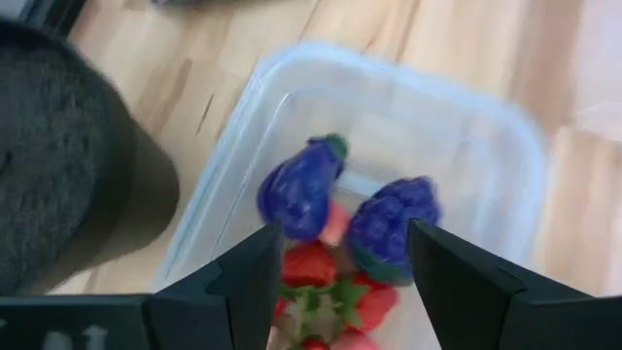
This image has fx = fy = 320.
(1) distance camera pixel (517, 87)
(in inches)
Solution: 8.5
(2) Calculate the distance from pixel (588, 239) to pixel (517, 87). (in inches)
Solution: 4.2
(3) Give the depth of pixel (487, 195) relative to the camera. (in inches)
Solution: 8.0
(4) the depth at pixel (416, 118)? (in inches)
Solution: 8.4
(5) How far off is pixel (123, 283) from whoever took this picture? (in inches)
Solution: 7.9
